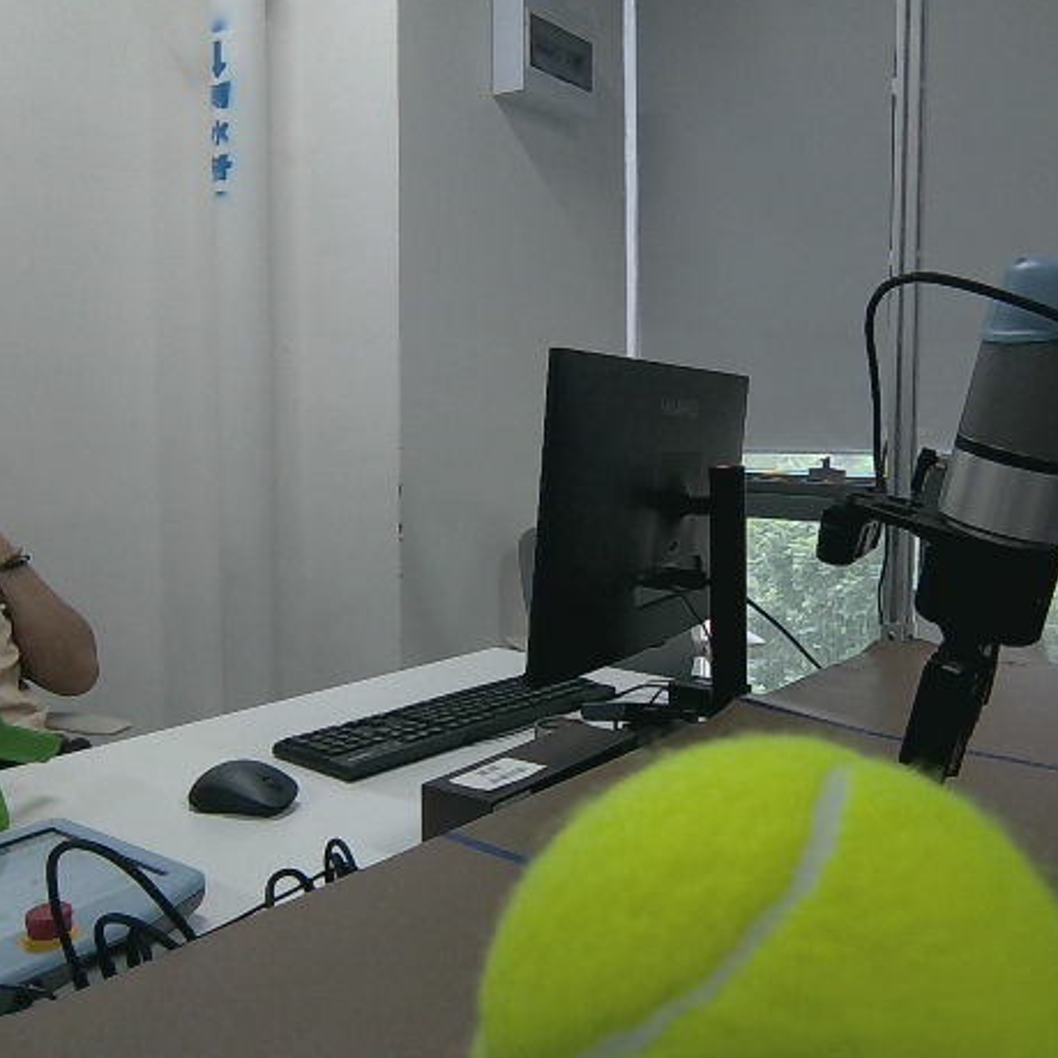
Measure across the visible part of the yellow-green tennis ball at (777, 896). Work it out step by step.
True span ≈ 4.9 cm
Opposite edges: (512, 896), (1056, 896)
Span in the image = 1056 − 512 = 544 px
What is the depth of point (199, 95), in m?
2.468
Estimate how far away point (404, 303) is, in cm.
233.6
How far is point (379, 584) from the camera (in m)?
2.411
